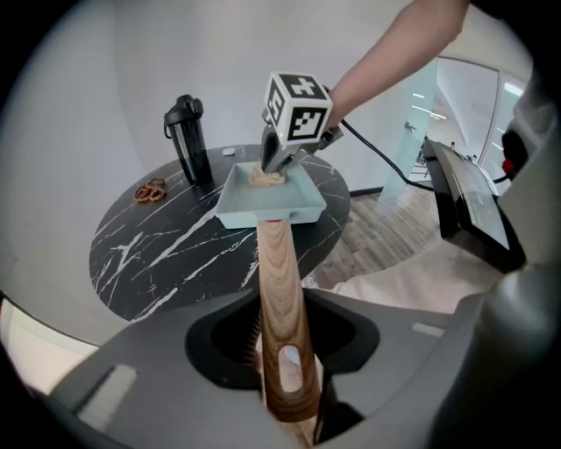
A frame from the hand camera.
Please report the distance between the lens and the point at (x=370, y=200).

Around 1.375 m.

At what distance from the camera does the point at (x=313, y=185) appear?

Roughly 0.217 m from the viewpoint.

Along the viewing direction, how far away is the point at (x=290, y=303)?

About 0.084 m.

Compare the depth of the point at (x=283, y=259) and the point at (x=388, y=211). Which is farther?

Looks like the point at (x=388, y=211).

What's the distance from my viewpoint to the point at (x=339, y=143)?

Roughly 0.928 m from the viewpoint.

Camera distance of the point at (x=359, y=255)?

Roughly 0.883 m from the viewpoint.

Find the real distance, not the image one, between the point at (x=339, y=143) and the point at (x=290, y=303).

Best guess: 1.203 m.

